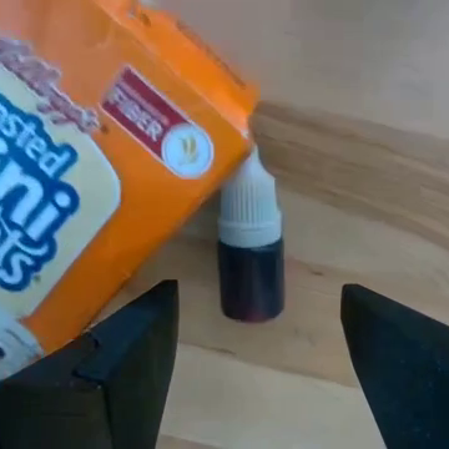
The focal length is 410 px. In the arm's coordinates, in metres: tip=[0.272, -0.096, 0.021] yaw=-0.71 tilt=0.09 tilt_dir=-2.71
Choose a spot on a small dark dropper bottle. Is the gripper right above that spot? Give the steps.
Small dark dropper bottle: pixel (248, 250)
Where the gripper would land: (261, 296)
Gap right in the picture ≈ -0.004 m
Gap up in the picture ≈ 0.014 m
Picture right, in the arm's axes = (cos(yaw), sin(yaw)) = (cos(-0.71), sin(-0.71)) = (0.758, -0.652)
Picture up, in the arm's axes = (-sin(yaw), cos(yaw)) = (0.652, 0.758)
Move = gap right * picture right + gap up * picture up = -0.004 * (0.758, -0.652) + 0.014 * (0.652, 0.758) = (0.006, 0.013) m
New position = tip + move = (0.272, -0.096) + (0.006, 0.013) = (0.278, -0.083) m
Length of the move = sqrt(0.006^2 + 0.013^2) = 0.014 m
Lined up (within 0.02 m)? 0.014 < 0.02, so yes
